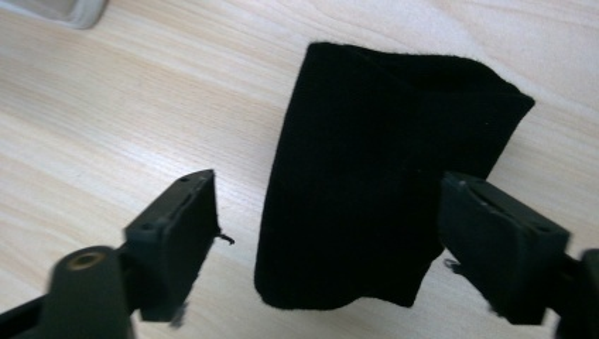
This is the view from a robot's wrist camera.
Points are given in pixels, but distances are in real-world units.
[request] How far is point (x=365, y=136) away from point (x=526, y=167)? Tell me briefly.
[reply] Point (x=365, y=136) and point (x=526, y=167) sit about 7.1 centimeters from each other.
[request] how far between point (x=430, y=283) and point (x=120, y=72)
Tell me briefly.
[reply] The Euclidean distance from point (x=430, y=283) to point (x=120, y=72) measures 19.1 centimeters.
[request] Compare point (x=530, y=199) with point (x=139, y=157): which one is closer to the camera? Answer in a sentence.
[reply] Checking point (x=530, y=199) against point (x=139, y=157), the one with less depth is point (x=530, y=199).
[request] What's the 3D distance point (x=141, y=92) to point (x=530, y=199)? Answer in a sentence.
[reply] In the real scene, point (x=141, y=92) and point (x=530, y=199) are separated by 19.5 centimeters, point to point.
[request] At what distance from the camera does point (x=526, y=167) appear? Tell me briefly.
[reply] In camera coordinates, point (x=526, y=167) has a depth of 13.2 centimeters.
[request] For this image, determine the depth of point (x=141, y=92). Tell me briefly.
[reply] Along the camera's viewing axis, point (x=141, y=92) is 16.3 centimeters out.
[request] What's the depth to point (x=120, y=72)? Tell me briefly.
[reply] The distance from the camera to point (x=120, y=72) is 16.5 centimeters.
